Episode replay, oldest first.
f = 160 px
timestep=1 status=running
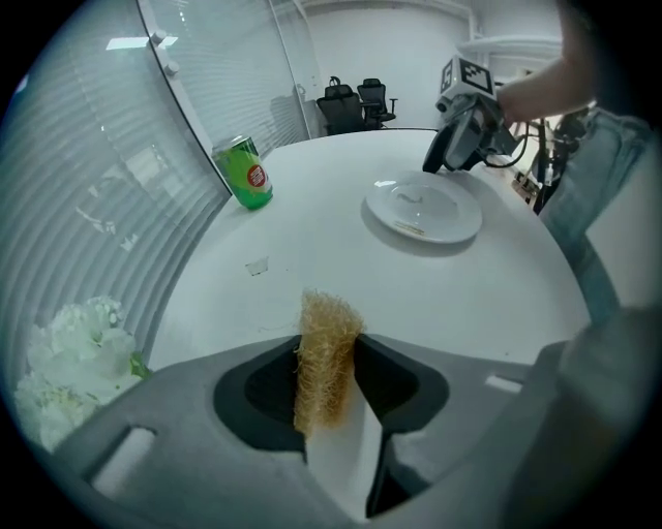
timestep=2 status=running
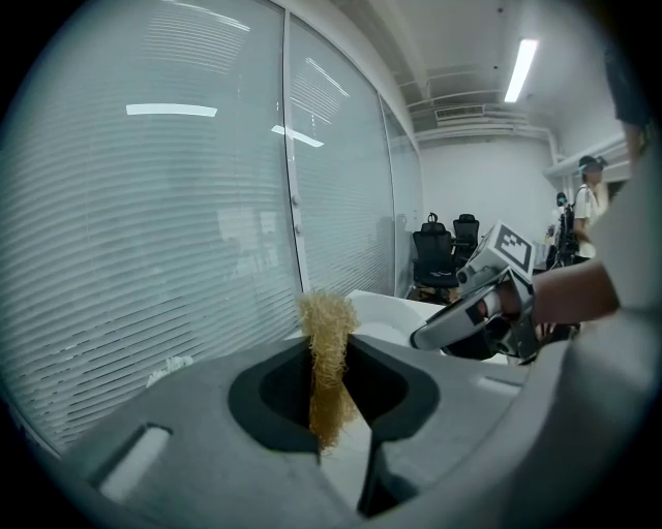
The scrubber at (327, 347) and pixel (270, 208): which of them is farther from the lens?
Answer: pixel (270, 208)
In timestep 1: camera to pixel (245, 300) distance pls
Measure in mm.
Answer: 150 millimeters
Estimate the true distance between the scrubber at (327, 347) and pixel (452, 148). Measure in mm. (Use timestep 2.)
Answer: 4101 millimeters
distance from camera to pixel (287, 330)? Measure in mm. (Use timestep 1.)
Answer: 127 millimeters
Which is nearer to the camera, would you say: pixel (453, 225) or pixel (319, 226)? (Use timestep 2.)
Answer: pixel (319, 226)
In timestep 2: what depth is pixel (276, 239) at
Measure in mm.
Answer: 468 millimeters
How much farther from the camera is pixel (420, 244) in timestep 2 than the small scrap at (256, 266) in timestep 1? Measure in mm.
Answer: 1685 millimeters
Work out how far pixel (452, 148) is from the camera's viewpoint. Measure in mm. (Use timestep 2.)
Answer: 2325 millimeters
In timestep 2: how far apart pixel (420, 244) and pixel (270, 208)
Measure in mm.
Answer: 1946 millimeters
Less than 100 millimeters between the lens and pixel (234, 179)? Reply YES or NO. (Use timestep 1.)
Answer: NO
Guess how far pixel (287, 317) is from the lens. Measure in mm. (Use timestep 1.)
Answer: 134 millimeters
